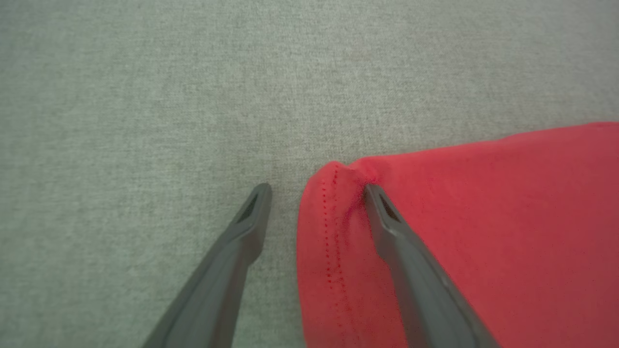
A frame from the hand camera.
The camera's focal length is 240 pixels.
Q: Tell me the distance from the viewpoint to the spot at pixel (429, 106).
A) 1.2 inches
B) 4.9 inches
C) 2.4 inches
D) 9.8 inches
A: B) 4.9 inches
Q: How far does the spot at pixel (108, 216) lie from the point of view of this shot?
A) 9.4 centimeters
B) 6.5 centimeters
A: A) 9.4 centimeters
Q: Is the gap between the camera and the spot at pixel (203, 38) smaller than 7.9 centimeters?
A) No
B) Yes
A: A) No
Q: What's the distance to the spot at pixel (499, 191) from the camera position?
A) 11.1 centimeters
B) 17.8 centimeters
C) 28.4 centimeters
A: A) 11.1 centimeters
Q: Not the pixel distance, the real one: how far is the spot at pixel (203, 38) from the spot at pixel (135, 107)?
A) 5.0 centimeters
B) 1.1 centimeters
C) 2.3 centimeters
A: A) 5.0 centimeters
